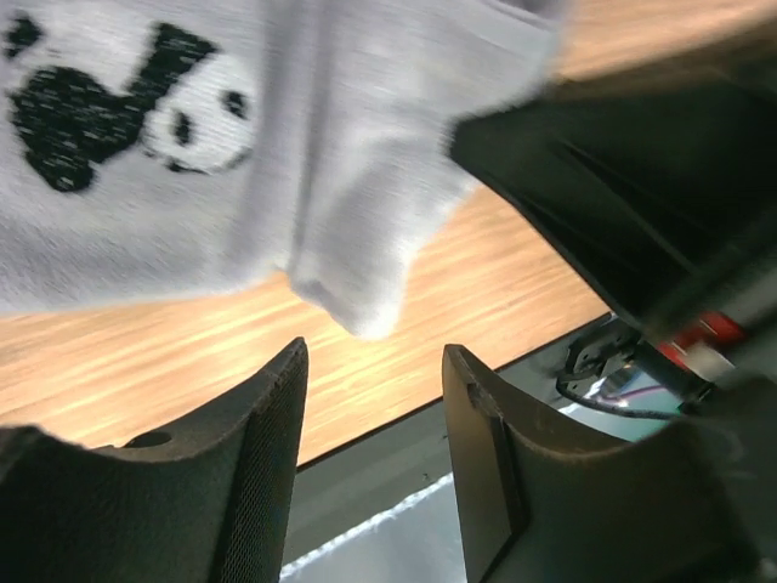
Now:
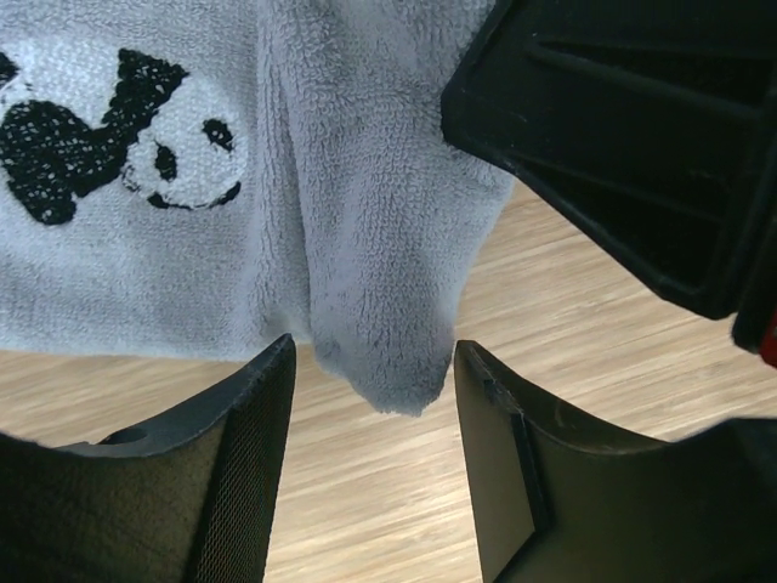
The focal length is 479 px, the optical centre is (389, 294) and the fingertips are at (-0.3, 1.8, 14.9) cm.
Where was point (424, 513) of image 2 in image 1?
[355, 370]
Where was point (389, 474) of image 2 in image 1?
[335, 345]
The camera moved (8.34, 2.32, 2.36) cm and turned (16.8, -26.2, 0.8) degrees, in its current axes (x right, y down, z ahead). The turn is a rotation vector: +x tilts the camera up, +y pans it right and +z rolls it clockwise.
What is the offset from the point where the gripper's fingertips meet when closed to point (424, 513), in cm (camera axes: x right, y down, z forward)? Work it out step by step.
In image 1: (355, 370)
Lens distortion: small
Without the rotation = (355, 370) rotated by (-16.8, 26.2, -0.8) degrees = (597, 541)
Parallax in x = 597 − 424 = 173 px
Pixels from centre = 597 − 389 = 208 px
Depth = (focal length × move right − pixels from centre × move ahead) ÷ parallax = (479 × 8.34 − 208 × 2.36) ÷ 173 = (3994.86 − 490.88) ÷ 173 = 3503.98 ÷ 173 = 20.3 cm
Right of the camera = (x − centre x) × depth ÷ focal length = (424 − 389) × 20.3 ÷ 479 = 1.5 cm
Down from the camera = (y − centre y) × depth ÷ focal length = (513 − 294) × 20.3 ÷ 479 = 9.3 cm
From the fingertips = (right, down, depth) − fingertips = (1.5, 9.3, 20.3) − (-0.3, 1.8, 14.9) = (1.8, 7.5, 5.4) cm
Between the fingers? no
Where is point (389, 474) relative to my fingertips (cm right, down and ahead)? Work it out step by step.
In image 1: (335, 345)
Lens distortion: small
Without the rotation = (335, 345) rotated by (-16.8, 26.2, -0.8) degrees = (570, 506)
Parallax in x = 570 − 389 = 181 px
Pixels from centre = 570 − 389 = 181 px
Depth = (focal length × move right − pixels from centre × move ahead) ÷ parallax = (479 × 8.34 − 181 × 2.36) ÷ 181 = (3994.86 − 427.16) ÷ 181 = 3567.7 ÷ 181 = 19.7 cm
Right of the camera = (x − centre x) × depth ÷ focal length = (389 − 389) × 19.7 ÷ 479 = 0.0 cm
Down from the camera = (y − centre y) × depth ÷ focal length = (474 − 294) × 19.7 ÷ 479 = 7.4 cm
From the fingertips = (right, down, depth) − fingertips = (0.0, 7.4, 19.7) − (-0.3, 1.8, 14.9) = (0.3, 5.6, 4.8) cm
Between the fingers? no
